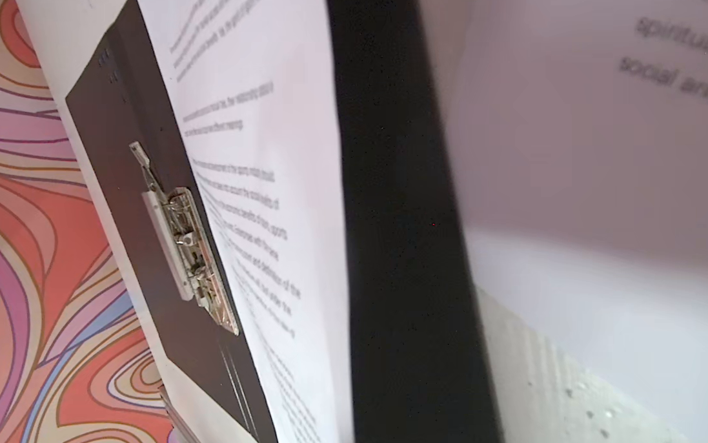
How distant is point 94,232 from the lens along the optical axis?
2.122 ft

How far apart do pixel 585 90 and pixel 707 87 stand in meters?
0.019

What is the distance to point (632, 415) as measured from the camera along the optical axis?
0.336ft

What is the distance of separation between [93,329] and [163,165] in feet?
1.629

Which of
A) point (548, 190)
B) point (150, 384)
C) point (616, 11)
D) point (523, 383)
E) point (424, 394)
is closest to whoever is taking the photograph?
point (616, 11)

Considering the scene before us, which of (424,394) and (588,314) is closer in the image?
(588,314)

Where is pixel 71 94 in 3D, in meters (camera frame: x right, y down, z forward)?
(-0.294, -0.123, 0.445)

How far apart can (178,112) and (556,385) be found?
8.61 inches

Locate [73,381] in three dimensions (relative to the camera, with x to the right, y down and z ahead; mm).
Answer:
(-426, 227, 650)

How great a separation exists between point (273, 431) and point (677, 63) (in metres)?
0.306

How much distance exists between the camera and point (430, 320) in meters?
0.144

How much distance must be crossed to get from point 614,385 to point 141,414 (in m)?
0.788

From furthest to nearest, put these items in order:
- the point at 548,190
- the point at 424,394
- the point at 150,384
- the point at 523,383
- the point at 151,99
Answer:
1. the point at 150,384
2. the point at 151,99
3. the point at 424,394
4. the point at 523,383
5. the point at 548,190

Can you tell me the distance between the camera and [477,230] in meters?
0.117

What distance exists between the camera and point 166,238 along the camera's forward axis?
265 mm

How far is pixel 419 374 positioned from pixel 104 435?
0.727 meters

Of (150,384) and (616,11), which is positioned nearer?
(616,11)

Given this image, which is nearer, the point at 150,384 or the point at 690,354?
the point at 690,354

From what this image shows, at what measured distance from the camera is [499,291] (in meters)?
0.120

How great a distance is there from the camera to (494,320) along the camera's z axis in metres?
0.124

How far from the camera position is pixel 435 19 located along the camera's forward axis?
0.344 feet

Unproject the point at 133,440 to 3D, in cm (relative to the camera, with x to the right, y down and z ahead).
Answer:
(-36.6, 34.0, 71.5)

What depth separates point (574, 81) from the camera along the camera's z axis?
0.087 meters
